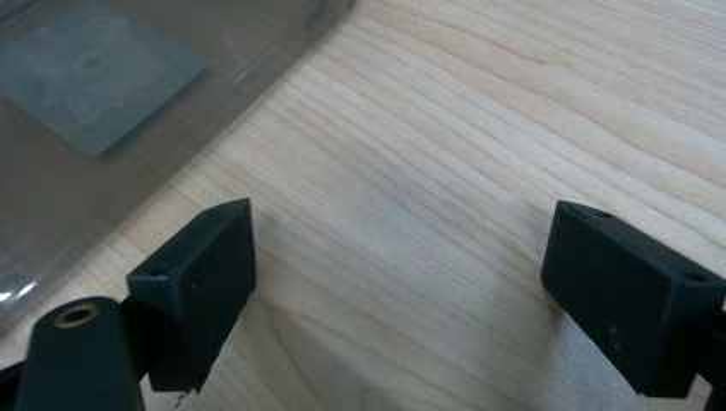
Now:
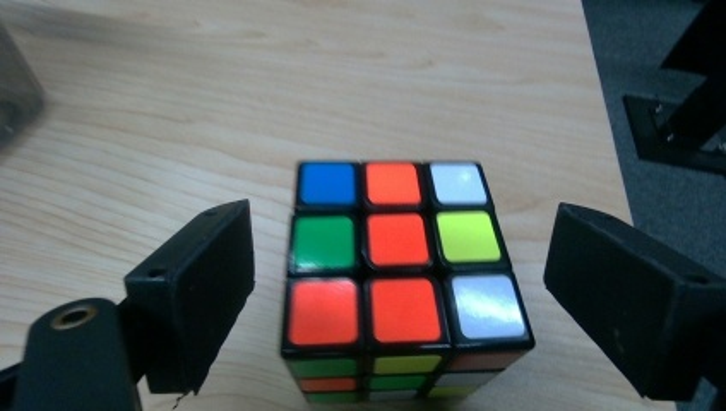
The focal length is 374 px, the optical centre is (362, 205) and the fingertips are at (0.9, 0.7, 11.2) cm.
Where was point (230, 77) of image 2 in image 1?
[589, 7]
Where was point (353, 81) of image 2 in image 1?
out of view
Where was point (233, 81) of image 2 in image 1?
[595, 13]
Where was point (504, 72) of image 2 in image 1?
out of view
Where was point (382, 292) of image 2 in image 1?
out of view
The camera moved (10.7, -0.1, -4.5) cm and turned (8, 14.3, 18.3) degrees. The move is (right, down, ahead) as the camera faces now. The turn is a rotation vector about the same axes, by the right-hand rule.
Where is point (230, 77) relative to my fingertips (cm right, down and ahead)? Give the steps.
Same point in image 1: (589, 7)
Lens distortion: small
Corrected for the turn = (589, 7) rotated by (-8, -14.3, -18.3) degrees = (415, 45)
Parallax in x = 415 - 230 = 185 px
Pixels from centre = 415 - 362 = 53 px
Depth = (focal length × move right - pixels from centre × move ahead) / parallax = (374 × 10.7 - 53 × (-4.5)) / 185 = (4001.8 - (-238.5)) / 185 = 4240.3 / 185 = 22.9 cm
Right of the camera = (x - centre x) × depth / focal length = (230 - 362) × 22.9 / 374 = -8.1 cm
Down from the camera = (y - centre y) × depth / focal length = (77 - 205) × 22.9 / 374 = -7.8 cm
From the fingertips = (right, down, depth) - fingertips = (-8.1, -7.8, 22.9) - (0.9, 0.7, 11.2) = (-9.0, -8.5, 11.7) cm
Would closing now pinch that exact spot? no
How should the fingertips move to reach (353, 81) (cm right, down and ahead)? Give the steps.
Same point in image 1: out of view, so can't triangulate
Estimated depth ≈ 22.8 cm
Right of the camera = (x - centre x) × depth / focal length = (353 - 362) × 22.8 / 374 = -0.5 cm
Down from the camera = (y - centre y) × depth / focal length = (81 - 205) × 22.8 / 374 = -7.6 cm
From the fingertips = (right, down, depth) - fingertips = (-0.5, -7.6, 22.8) - (0.9, 0.7, 11.2) = (-1.4, -8.3, 11.6) cm
Would closing now pinch that exact spot? no
